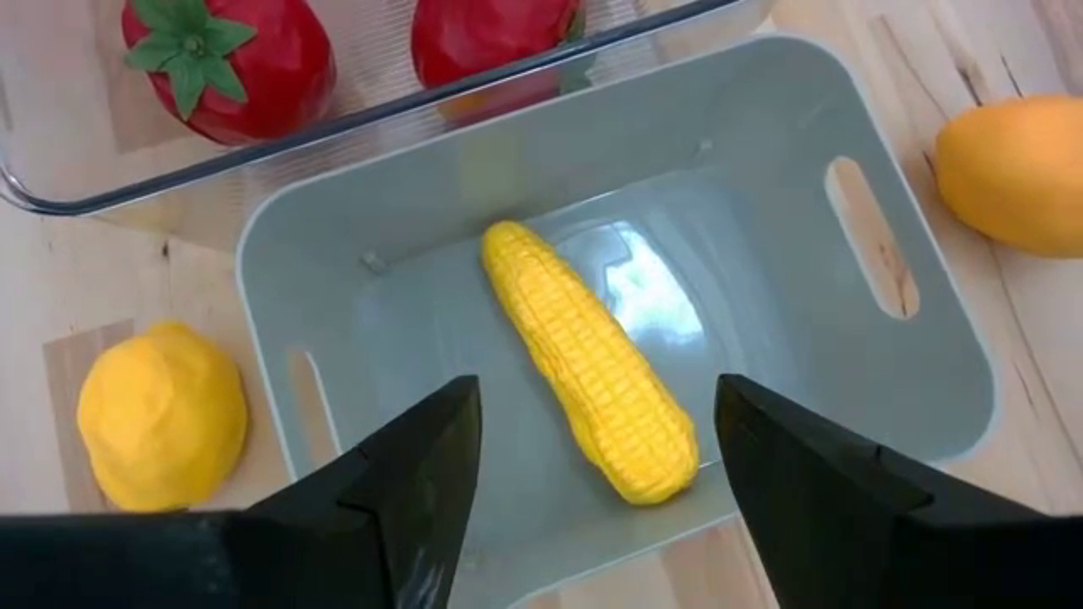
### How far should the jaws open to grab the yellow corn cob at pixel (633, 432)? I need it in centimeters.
roughly 3.3 centimeters

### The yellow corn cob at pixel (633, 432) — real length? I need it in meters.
Around 0.119 meters, longest side.

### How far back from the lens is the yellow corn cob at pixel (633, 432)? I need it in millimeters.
The yellow corn cob at pixel (633, 432) sits about 190 millimeters away.

